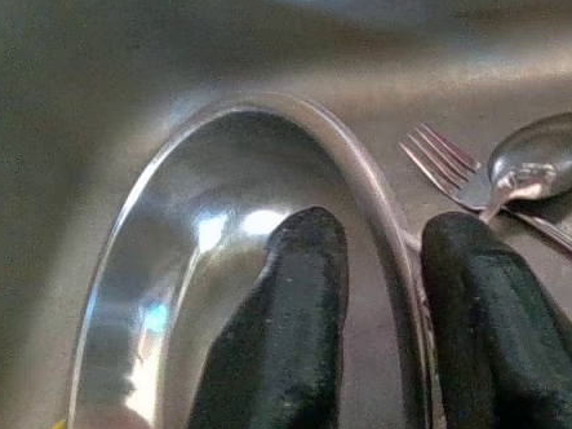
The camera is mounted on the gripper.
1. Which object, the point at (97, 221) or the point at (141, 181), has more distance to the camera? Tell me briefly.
The point at (97, 221) is the farther one.
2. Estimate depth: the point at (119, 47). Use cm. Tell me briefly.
Depth: 29.2cm.
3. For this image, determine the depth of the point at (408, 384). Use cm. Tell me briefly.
The depth is 8.4cm.
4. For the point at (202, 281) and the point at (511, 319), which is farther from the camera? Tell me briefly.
The point at (202, 281) is further.
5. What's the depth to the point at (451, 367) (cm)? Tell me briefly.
About 7.3cm from the camera.
